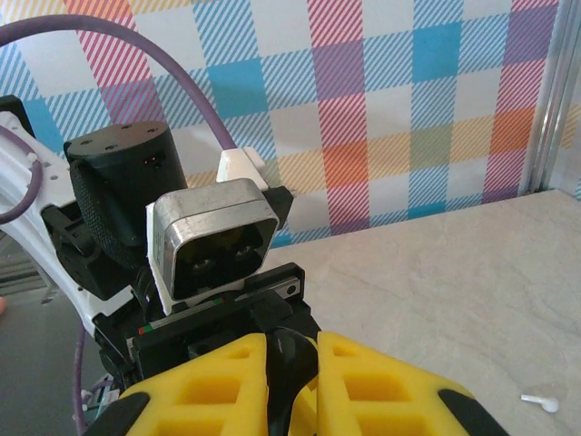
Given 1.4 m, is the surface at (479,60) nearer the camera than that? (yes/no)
Yes.
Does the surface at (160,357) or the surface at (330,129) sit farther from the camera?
The surface at (330,129).
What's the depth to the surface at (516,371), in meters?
0.413 m.
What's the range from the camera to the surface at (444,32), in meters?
0.602 m.
